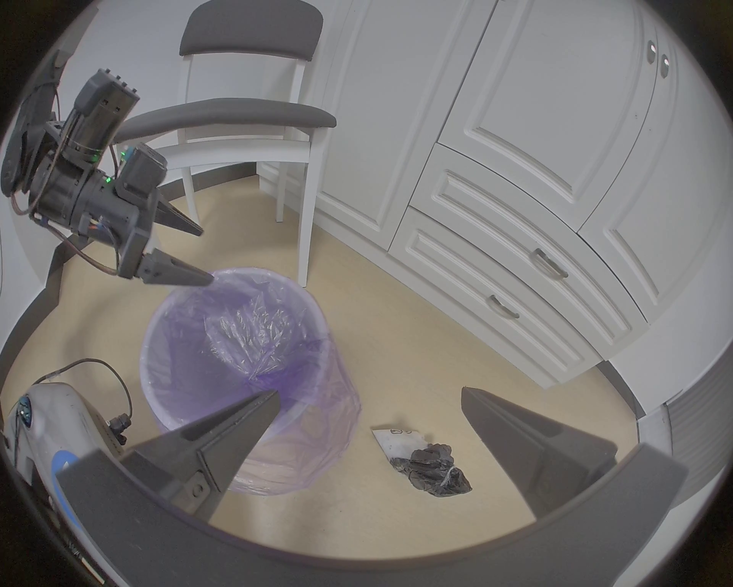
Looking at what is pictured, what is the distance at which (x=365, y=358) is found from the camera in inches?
19.00

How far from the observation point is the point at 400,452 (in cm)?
30.6

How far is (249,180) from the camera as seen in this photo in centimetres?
93.2

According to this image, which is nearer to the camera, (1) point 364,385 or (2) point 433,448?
(2) point 433,448

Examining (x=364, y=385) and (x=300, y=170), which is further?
(x=300, y=170)

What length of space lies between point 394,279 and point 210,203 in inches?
35.40

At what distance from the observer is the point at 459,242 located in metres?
0.502

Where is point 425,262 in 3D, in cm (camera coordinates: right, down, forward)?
(18.3, -9.7, 59.9)

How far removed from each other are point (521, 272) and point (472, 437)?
0.443 meters

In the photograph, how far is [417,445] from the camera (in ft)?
1.017

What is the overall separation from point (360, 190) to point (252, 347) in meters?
0.541

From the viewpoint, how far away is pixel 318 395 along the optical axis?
0.183 meters

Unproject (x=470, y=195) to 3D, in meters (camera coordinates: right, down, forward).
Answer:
(0.253, -0.240, 0.419)

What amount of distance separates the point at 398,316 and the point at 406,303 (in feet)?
0.222

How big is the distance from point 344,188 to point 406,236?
0.267 m

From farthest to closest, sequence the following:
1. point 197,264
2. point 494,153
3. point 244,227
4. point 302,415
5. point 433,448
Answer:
point 244,227
point 197,264
point 494,153
point 433,448
point 302,415

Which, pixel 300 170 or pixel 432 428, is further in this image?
pixel 300 170

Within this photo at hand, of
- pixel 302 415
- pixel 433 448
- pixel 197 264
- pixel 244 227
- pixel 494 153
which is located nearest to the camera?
pixel 302 415

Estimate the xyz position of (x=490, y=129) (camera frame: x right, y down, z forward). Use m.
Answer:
(0.273, -0.362, 0.312)

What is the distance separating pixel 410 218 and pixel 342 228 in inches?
11.28

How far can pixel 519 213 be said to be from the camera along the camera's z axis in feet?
1.212

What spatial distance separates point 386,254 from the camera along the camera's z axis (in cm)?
67.8

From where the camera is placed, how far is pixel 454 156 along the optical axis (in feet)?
1.273
